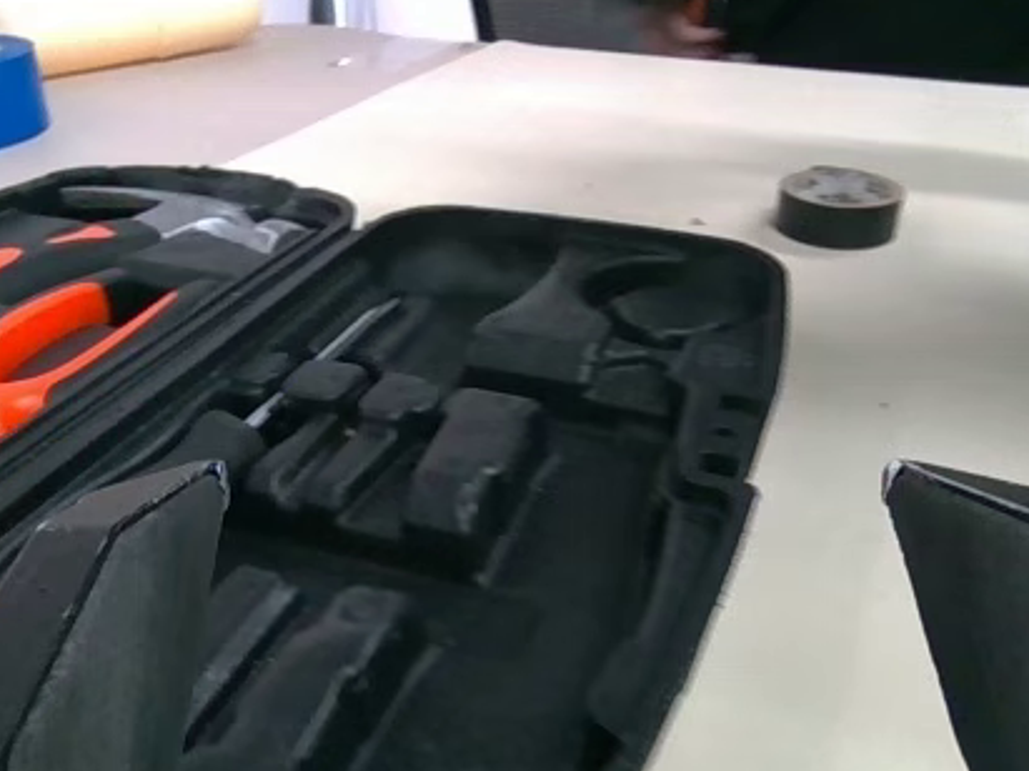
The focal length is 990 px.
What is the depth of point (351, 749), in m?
0.163
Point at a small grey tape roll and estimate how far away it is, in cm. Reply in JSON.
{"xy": [832, 206], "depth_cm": 37.9}
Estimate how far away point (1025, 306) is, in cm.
33.2
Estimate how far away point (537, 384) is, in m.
0.259
